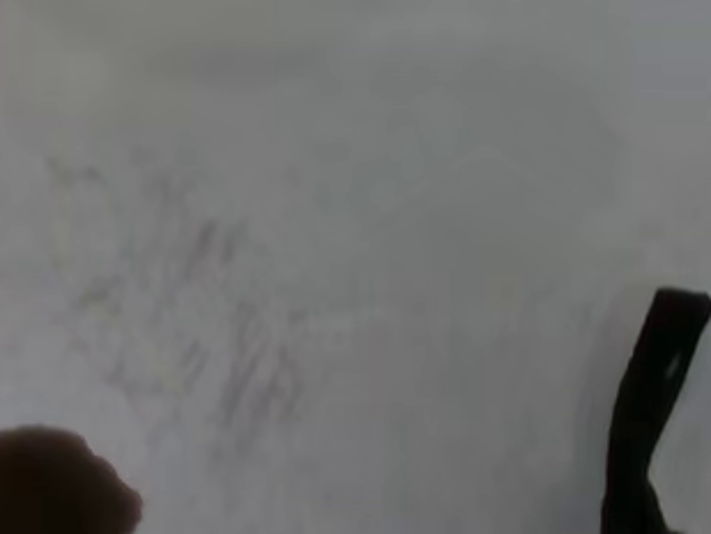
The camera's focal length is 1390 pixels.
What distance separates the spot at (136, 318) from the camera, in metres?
0.257 m
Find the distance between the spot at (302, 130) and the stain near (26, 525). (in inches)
3.8 in
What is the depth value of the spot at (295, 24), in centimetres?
29.7 cm
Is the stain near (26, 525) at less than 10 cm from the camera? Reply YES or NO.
NO
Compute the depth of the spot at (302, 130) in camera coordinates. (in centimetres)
28.3 cm
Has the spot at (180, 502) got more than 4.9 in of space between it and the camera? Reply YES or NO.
YES
